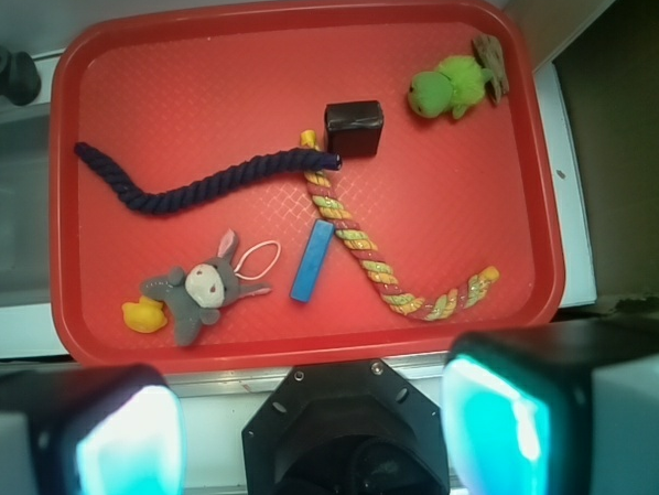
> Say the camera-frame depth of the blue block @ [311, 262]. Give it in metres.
0.277
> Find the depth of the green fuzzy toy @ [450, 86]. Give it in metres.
0.295
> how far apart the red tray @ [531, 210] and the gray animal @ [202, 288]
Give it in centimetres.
27.5
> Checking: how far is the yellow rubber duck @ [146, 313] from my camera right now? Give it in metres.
0.268
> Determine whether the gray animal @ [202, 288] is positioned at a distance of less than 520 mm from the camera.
yep
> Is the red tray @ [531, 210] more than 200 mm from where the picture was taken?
yep
